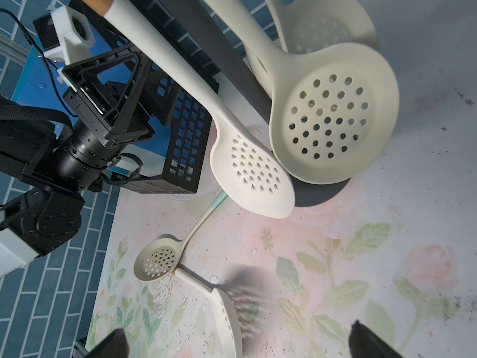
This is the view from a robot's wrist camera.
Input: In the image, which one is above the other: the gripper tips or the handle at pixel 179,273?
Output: the handle at pixel 179,273
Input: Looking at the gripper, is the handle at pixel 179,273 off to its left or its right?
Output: left
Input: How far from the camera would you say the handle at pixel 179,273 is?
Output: 18.0 inches
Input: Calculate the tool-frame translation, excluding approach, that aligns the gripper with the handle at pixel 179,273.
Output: left: 4.3 inches, down: 8.9 inches
